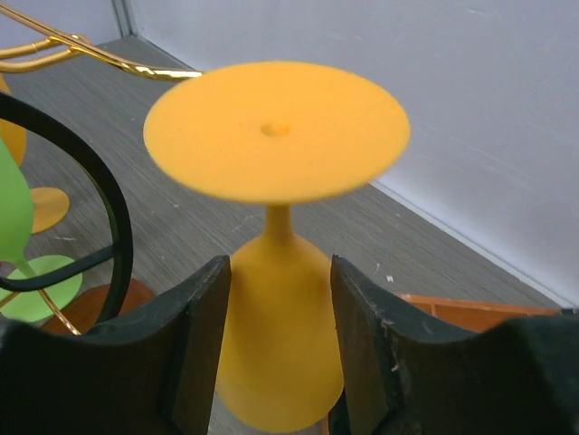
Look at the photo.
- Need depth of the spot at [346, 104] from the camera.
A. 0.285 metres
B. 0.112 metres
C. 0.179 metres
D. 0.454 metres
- B
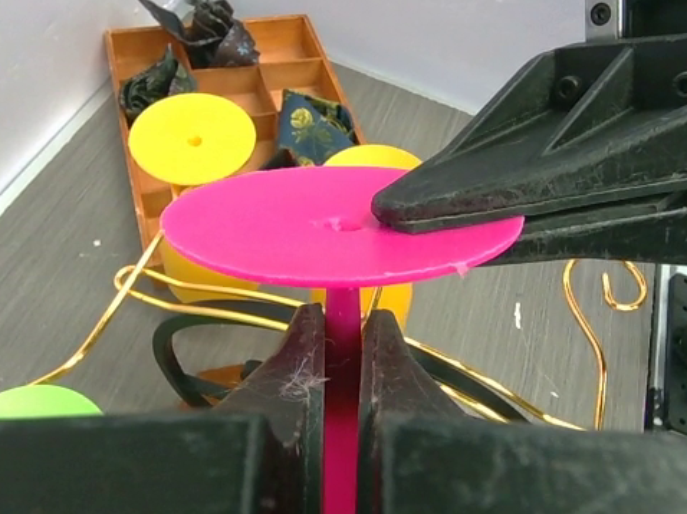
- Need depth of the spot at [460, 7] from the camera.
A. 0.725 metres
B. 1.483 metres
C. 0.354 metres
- A
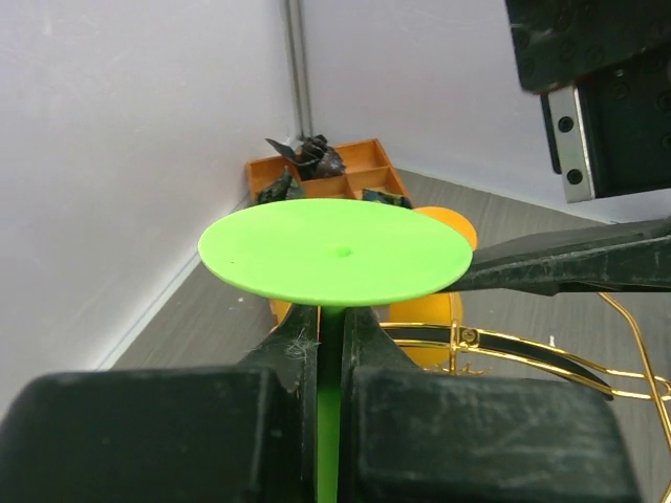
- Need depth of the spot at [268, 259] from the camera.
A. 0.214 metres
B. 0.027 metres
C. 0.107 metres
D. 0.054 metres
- C
